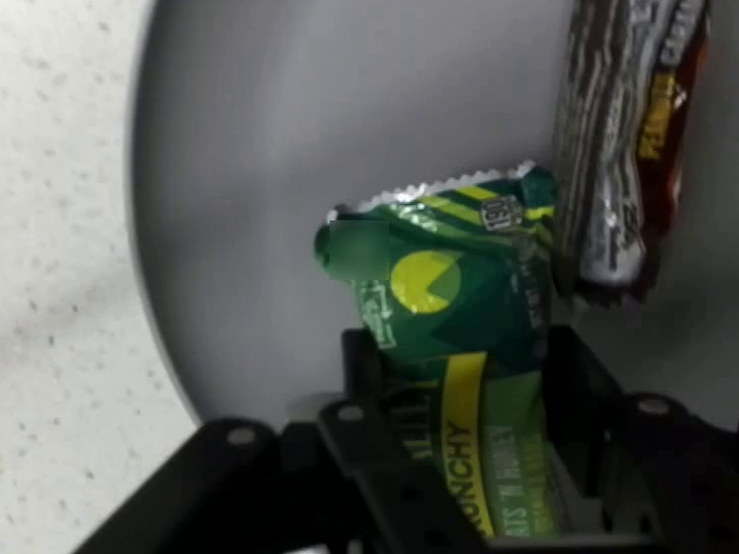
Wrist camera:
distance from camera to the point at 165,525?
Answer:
9.6 cm.
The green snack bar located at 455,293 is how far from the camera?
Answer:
15.9 cm.
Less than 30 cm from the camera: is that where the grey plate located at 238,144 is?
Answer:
Yes.
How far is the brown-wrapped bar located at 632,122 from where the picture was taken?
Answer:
17.2 cm.
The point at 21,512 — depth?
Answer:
22.6 cm.
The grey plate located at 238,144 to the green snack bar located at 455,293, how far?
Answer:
7.4 cm.
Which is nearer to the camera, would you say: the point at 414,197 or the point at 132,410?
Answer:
The point at 414,197.
